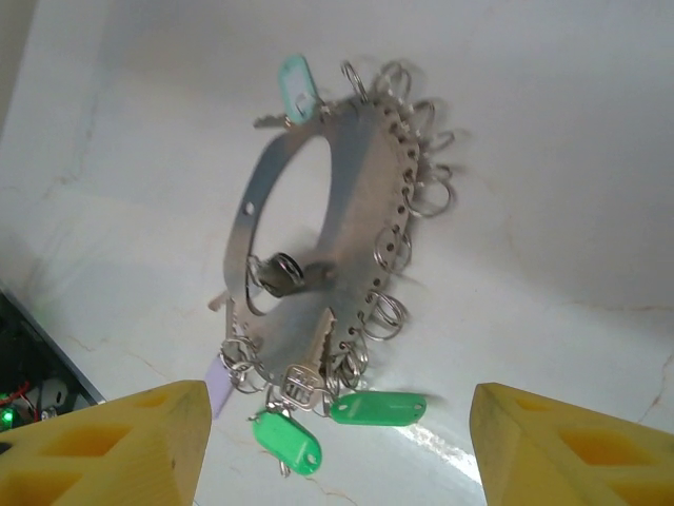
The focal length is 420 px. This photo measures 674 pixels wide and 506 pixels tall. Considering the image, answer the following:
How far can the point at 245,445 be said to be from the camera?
10.06 inches

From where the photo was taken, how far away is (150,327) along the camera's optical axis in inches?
12.43

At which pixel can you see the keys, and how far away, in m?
(279, 272), 0.231 m

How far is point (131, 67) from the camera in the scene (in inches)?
14.27

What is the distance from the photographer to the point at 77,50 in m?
0.419

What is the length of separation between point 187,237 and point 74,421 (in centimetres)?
24.1

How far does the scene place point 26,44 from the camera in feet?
1.596

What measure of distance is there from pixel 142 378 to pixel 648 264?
0.324m

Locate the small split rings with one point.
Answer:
(428, 195)

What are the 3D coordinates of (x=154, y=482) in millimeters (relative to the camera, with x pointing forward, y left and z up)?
(68, 30, -38)

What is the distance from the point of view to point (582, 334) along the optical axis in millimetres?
168

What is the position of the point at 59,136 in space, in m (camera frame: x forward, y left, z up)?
(0.422, 0.284, 0.120)

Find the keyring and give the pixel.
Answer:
(363, 190)

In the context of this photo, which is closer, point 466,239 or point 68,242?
point 466,239

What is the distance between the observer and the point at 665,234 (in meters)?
0.157

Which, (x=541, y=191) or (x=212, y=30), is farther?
(x=212, y=30)

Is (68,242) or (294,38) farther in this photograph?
(68,242)

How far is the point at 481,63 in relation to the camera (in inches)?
7.85

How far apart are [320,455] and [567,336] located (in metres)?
0.140

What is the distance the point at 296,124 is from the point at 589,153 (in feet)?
0.525
